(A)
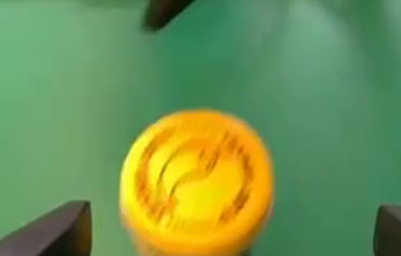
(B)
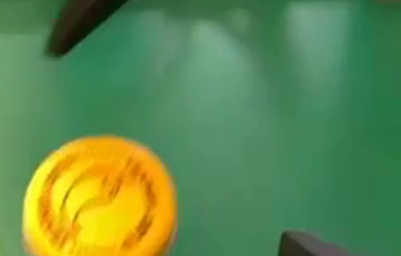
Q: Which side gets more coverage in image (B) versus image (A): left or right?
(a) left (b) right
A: b
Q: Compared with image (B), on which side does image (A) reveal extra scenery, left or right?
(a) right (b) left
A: b
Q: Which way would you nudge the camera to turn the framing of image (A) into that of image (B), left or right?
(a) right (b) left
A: a
